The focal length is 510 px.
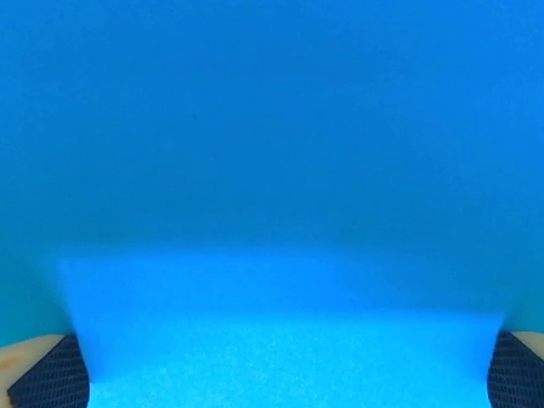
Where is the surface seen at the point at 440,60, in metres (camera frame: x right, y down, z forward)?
(0.022, -0.019, 0.066)

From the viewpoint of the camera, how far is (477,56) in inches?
2.57

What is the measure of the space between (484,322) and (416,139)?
0.125 feet

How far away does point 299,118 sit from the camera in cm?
7.0

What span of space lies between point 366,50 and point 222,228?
34 mm

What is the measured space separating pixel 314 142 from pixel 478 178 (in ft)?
0.081

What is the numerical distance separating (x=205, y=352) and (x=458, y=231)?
0.049 m

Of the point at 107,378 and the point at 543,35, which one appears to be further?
the point at 107,378

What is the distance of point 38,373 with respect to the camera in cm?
7.9

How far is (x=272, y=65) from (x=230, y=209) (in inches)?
0.91

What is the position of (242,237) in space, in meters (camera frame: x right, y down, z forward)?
(-0.005, 0.005, 0.081)

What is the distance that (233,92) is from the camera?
68mm

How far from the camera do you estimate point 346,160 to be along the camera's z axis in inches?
2.87

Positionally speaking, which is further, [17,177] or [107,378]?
[107,378]

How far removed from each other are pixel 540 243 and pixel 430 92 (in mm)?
32

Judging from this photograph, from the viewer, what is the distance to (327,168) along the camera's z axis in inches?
2.89

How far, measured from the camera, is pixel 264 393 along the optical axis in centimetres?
9.9

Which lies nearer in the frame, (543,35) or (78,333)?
(543,35)

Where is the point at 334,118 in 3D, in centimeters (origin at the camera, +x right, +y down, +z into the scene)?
(0.9, -1.2, 7.0)

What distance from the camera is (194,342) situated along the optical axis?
9.3 centimetres

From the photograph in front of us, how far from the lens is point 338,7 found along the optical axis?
63 millimetres
